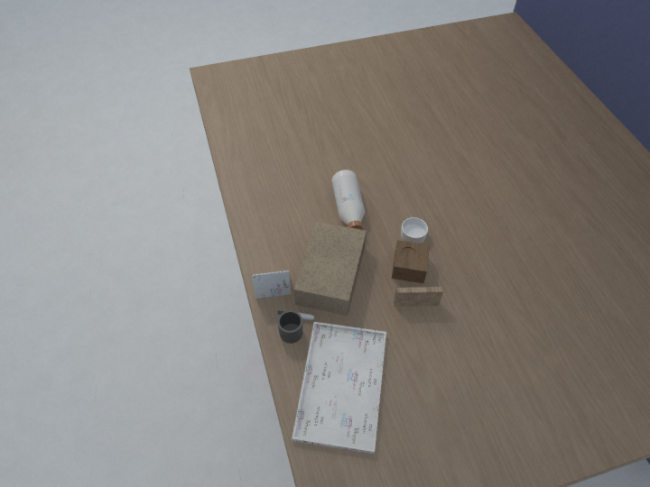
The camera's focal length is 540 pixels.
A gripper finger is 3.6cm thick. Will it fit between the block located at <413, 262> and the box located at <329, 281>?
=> yes
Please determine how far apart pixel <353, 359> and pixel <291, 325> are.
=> 13.5cm
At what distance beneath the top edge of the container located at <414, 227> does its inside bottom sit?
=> 2.0cm
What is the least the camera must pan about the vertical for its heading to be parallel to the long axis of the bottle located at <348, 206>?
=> 8°
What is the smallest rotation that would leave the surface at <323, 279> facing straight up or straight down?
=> 0°
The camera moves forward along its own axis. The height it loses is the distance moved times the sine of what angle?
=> 53°
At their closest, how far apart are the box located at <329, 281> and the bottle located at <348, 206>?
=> 1.4cm
